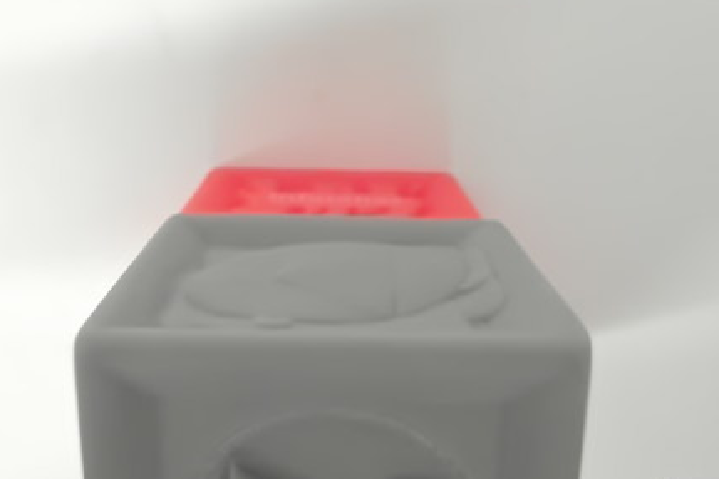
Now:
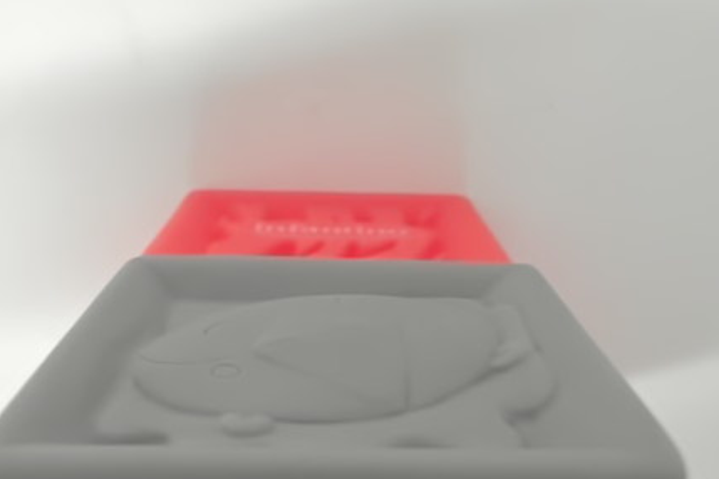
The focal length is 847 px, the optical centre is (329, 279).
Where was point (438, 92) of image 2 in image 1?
[427, 82]
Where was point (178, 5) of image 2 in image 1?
[202, 6]
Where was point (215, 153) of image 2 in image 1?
[233, 135]
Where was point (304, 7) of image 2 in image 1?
[311, 8]
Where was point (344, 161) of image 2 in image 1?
[345, 142]
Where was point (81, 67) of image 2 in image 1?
[117, 60]
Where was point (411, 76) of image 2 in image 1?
[403, 68]
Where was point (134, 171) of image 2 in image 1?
[162, 151]
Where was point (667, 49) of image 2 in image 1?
[625, 45]
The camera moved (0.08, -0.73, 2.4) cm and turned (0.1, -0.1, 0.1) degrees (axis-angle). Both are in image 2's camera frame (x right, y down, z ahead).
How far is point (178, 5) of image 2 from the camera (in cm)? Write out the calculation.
In image 1: (202, 6)
Lens distortion: small
With the camera's turn undone = (202, 6) rotated by (-0.1, 0.1, -0.1) degrees = (203, 8)
Shift in x = 203 - 178 = 25 px
Pixels from centre = 203 - 329 = -126 px
Depth = (focal length * move right - pixels from centre * move ahead) / shift = (847 * 0.08 - (-126) * 2.4) / 25 = (67.76 - (-302.4)) / 25 = 370.16 / 25 = 14.8 cm
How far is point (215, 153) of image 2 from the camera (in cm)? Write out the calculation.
In image 1: (233, 135)
Lens distortion: small
With the camera's turn undone = (233, 135) rotated by (-0.1, 0.1, -0.1) degrees = (234, 137)
Shift in x = 234 - 215 = 19 px
Pixels from centre = 234 - 329 = -95 px
Depth = (focal length * move right - pixels from centre * move ahead) / shift = (847 * 0.08 - (-95) * 2.4) / 19 = (67.76 - (-228)) / 19 = 295.76 / 19 = 15.6 cm
